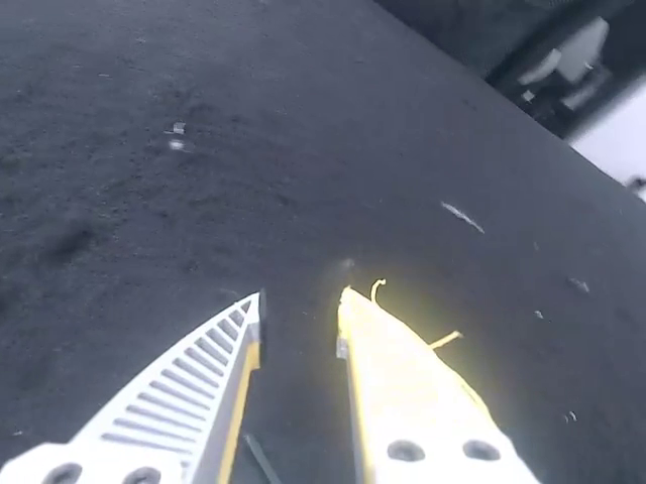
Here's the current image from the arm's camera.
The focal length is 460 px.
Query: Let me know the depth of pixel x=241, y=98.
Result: About 10.9 inches.
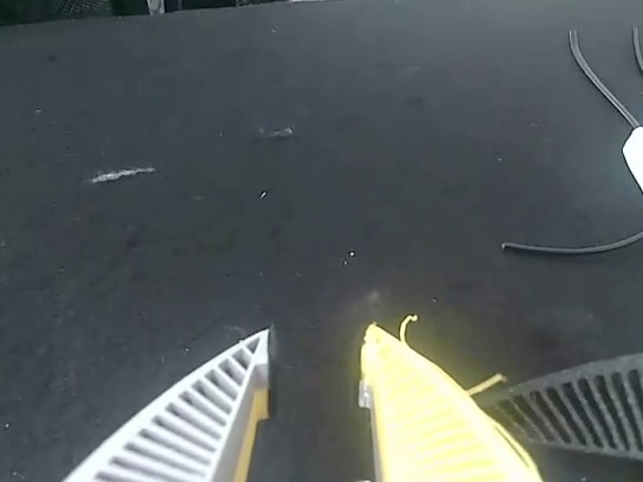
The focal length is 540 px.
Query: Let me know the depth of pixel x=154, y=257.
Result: About 10.3 inches.
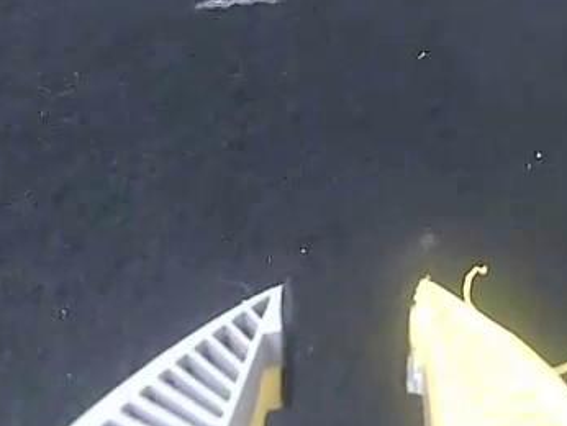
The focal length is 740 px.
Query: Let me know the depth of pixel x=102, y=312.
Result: About 8.9 inches.
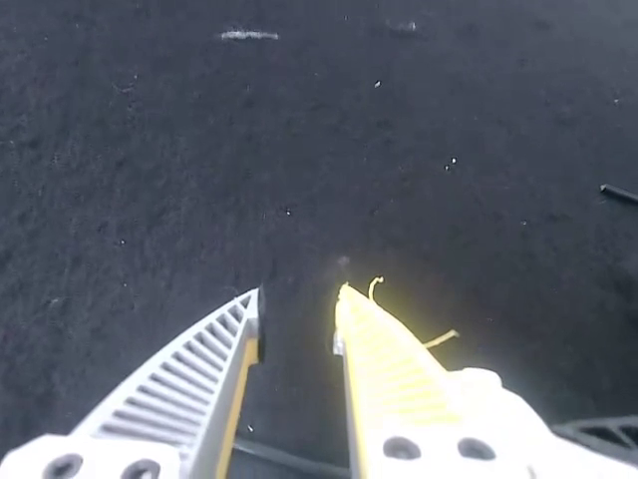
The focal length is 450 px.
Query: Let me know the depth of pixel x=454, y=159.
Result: About 9.2 inches.
